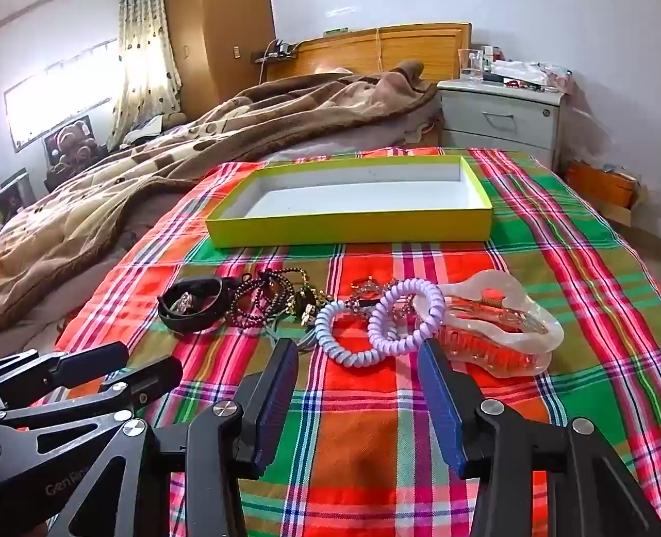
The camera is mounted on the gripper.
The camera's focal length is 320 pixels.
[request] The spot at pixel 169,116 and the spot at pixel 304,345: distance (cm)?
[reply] Estimated: 258 centimetres.
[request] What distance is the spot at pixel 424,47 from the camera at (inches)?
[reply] 44 inches, roughly.
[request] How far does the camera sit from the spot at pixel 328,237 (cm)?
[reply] Its depth is about 29 centimetres.
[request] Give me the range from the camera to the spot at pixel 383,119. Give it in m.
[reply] 0.76 metres from the camera.
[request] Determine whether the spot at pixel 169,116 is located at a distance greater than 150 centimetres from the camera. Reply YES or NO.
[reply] YES.
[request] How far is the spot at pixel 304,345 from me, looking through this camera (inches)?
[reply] That's 8 inches.
